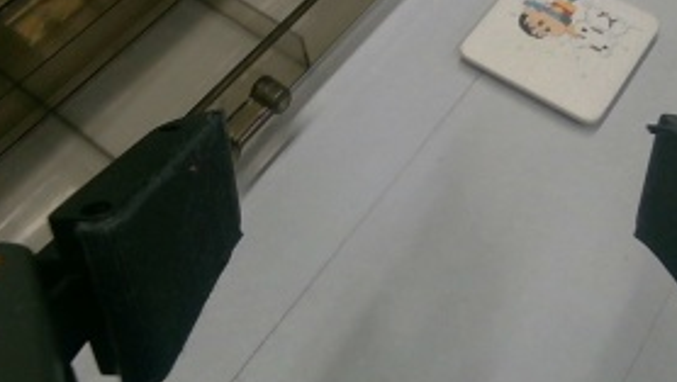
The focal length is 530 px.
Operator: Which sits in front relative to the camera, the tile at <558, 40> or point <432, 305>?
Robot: point <432, 305>
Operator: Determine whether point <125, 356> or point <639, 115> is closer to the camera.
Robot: point <125, 356>
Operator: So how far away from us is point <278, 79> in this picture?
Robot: 19.0 cm
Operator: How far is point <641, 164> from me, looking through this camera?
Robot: 16.7 cm
